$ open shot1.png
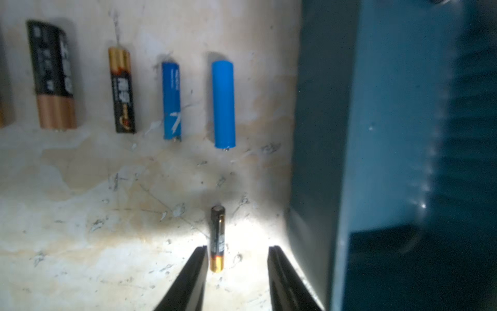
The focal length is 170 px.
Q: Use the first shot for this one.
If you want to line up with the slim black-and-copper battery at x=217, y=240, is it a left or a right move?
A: For the slim black-and-copper battery at x=217, y=240, it's left.
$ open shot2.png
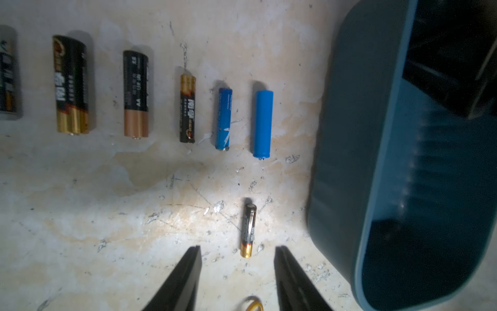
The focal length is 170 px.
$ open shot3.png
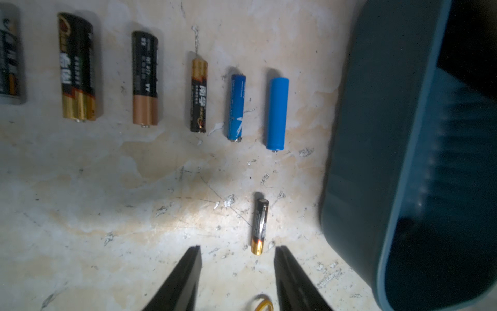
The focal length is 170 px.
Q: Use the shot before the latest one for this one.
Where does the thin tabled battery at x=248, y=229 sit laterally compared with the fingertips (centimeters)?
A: 0.5 cm to the right, approximately.
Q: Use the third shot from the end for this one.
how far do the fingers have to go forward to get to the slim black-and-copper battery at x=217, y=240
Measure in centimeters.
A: About 2.0 cm.
